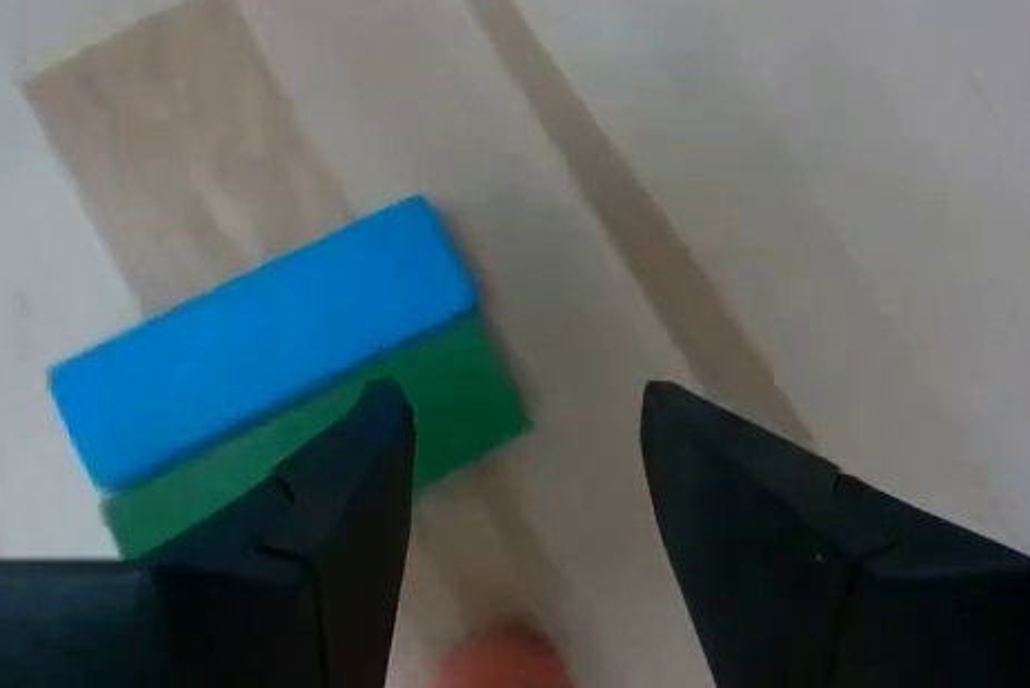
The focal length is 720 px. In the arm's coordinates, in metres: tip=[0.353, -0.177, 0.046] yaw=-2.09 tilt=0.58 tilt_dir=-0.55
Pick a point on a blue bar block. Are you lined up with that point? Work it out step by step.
Blue bar block: pixel (190, 377)
Going straight down, the gripper lands at: (515, 427)
Gap right in the image ≈ -0.059 m
Gap up in the image ≈ 0.009 m
Image right, in the arm's axes = (cos(yaw), sin(yaw)) = (cos(-2.09), sin(-2.09)) = (-0.496, -0.868)
Image up, in the arm's axes = (-sin(yaw), cos(yaw)) = (0.868, -0.496)
Move = gap right · image right + gap up · image up = -0.059 · (-0.496, -0.868) + 0.009 · (0.868, -0.496) = (0.037, 0.047) m
New position = tip + move = (0.353, -0.177) + (0.037, 0.047) = (0.390, -0.130) m
Distance to move = √(0.037² + 0.047²) = 0.060 m
Lined up (within 0.02 m)? 0.060 ≥ 0.02, so no
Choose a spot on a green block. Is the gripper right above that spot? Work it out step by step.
Green block: pixel (446, 368)
Going straight down, the gripper lands at: (515, 427)
Gap right in the image ≈ -0.013 m
Gap up in the image ≈ 0.011 m
Image right, in the arm's axes = (cos(yaw), sin(yaw)) = (cos(-2.09), sin(-2.09)) = (-0.496, -0.868)
Image up, in the arm's axes = (-sin(yaw), cos(yaw)) = (0.868, -0.496)
Move = gap right · image right + gap up · image up = -0.013 · (-0.496, -0.868) + 0.011 · (0.868, -0.496) = (0.016, 0.006) m
New position = tip + move = (0.353, -0.177) + (0.016, 0.006) = (0.369, -0.171) m
Distance to move = √(0.016² + 0.006²) = 0.017 m
Lined up (within 0.02 m)? 0.017 < 0.02, so yes
